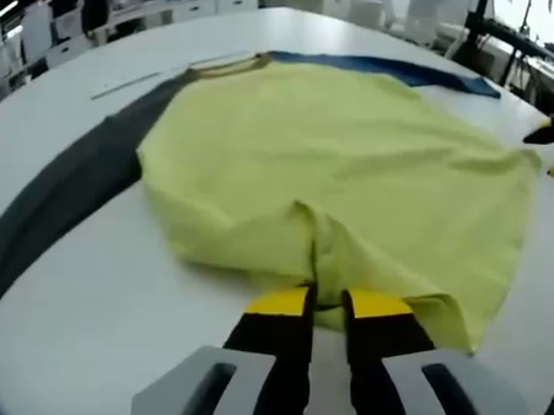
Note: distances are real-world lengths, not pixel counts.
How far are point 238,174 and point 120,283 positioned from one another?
0.367ft

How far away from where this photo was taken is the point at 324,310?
120 mm

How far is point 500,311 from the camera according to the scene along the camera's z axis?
10.5 centimetres

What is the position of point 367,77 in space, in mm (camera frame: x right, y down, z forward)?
(113, -168, 293)

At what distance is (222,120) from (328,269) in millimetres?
173

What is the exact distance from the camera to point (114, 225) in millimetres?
164

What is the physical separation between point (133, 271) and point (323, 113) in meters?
0.214

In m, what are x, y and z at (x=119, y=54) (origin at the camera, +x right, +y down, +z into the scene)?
(-0.423, -0.358, 0.489)

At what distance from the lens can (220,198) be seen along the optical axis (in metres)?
0.172

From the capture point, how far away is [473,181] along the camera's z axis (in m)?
0.178

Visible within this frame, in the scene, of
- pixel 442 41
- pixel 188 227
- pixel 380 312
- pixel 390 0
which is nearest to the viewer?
pixel 380 312

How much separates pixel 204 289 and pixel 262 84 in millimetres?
238

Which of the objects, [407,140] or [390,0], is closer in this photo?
[407,140]

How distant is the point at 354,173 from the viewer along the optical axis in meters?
0.187

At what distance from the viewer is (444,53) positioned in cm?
164.4

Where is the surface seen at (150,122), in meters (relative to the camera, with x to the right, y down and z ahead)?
(-0.135, -0.083, 0.239)

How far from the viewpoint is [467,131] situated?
0.729 ft

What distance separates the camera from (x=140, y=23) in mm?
3181

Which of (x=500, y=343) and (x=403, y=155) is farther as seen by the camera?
(x=403, y=155)

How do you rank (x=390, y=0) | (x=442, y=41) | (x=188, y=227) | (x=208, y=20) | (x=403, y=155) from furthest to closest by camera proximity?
(x=390, y=0) → (x=442, y=41) → (x=208, y=20) → (x=403, y=155) → (x=188, y=227)

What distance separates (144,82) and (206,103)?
0.172 metres

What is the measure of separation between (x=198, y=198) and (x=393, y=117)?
0.205 meters
